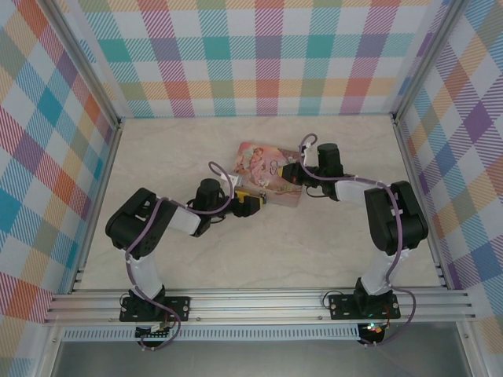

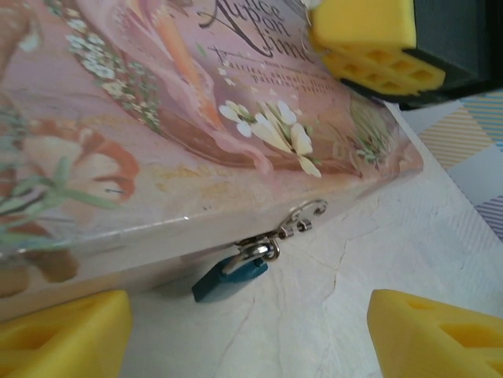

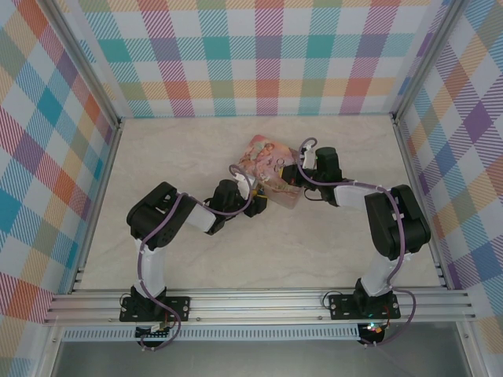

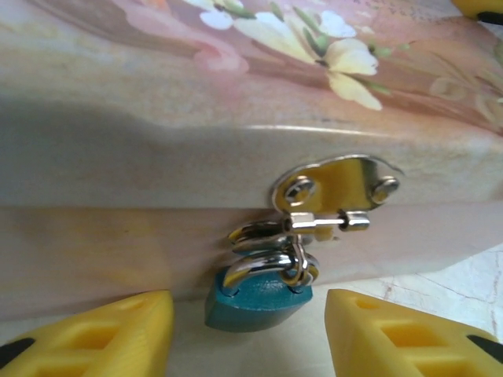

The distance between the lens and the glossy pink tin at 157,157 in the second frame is 2.5 inches.
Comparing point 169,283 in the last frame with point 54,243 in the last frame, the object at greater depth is point 169,283 in the last frame.
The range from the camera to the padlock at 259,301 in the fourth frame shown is 3.3 inches.
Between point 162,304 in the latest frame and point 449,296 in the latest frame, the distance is 5.1 inches.
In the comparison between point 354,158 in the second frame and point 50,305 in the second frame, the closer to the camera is point 50,305 in the second frame.
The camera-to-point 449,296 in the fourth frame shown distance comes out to 5.5 inches.
